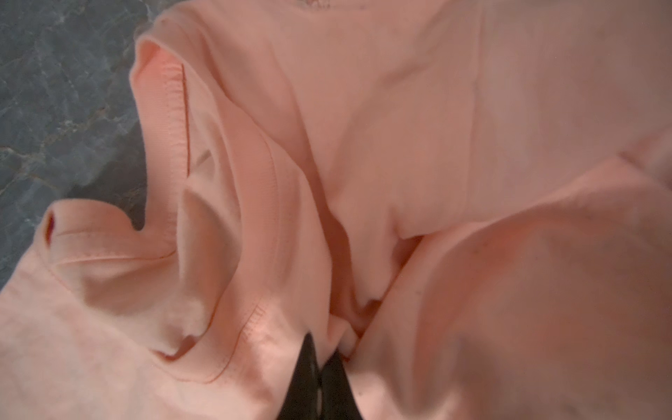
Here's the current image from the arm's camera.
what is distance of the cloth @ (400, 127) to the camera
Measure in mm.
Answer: 99 mm
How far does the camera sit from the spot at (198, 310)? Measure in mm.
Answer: 100 mm
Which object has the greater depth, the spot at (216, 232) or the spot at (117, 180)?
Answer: The spot at (117, 180)
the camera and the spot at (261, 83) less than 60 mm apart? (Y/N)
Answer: N
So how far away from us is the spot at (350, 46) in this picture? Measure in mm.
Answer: 104 mm
